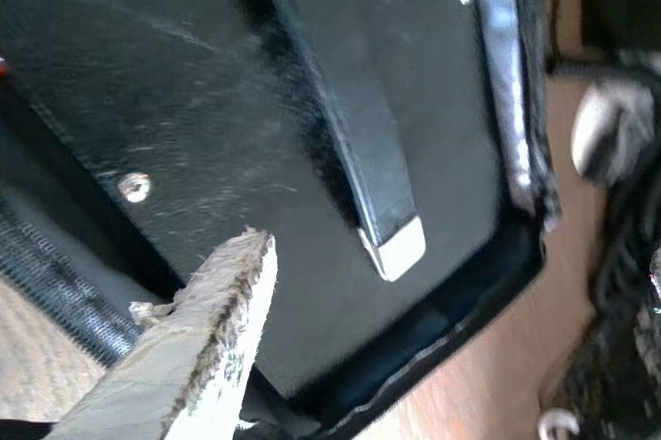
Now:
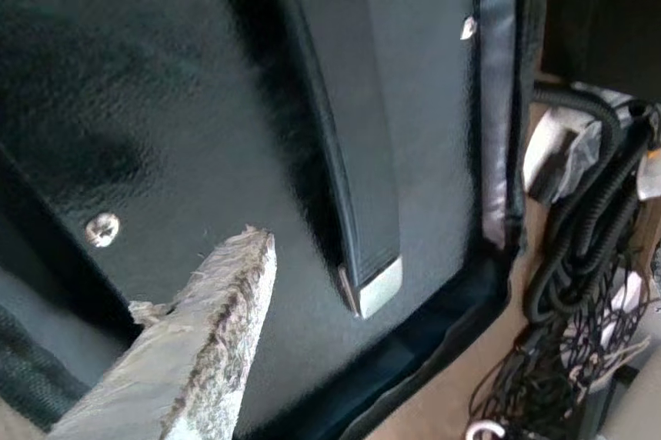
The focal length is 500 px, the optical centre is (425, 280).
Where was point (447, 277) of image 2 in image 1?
[478, 242]
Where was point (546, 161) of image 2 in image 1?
[600, 143]
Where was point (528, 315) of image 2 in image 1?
[594, 302]
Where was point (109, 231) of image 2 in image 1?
[137, 188]
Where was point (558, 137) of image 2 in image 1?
[609, 116]
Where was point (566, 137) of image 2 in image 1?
[618, 115]
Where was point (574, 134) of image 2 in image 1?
[626, 111]
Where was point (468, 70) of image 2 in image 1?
[472, 33]
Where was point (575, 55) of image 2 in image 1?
[613, 21]
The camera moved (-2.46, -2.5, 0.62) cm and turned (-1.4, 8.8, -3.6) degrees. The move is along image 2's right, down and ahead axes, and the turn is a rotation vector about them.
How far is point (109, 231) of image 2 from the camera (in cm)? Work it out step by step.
Match in image 1: (137, 188)
Lens distortion: small
With the camera's turn undone = (137, 188) rotated by (1.4, -8.8, 3.6) degrees = (30, 142)
Shift in y = 142 - 231 = -89 px
Pixels from centre = 142 - 280 = -138 px
Depth = (focal length * move down - pixels from centre * move ahead) / shift = (500 * (-2.5) - (-138) * 0.62) / (-89) = (-1250 - (-85.56)) / (-89) = -1164.44 / (-89) = 13.1 cm
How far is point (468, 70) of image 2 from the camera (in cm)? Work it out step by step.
Match in image 1: (472, 33)
Lens distortion: small
With the camera's turn undone = (472, 33) rotated by (1.4, -8.8, 3.6) degrees = (411, 20)
Shift in x = 411 - 468 = -57 px
Pixels from centre = 411 - 425 = -14 px
Depth = (focal length * move right - pixels from centre * move ahead) / shift = (500 * (-2.46) - (-14) * 0.62) / (-57) = (-1230 - (-8.68)) / (-57) = -1221.32 / (-57) = 21.4 cm
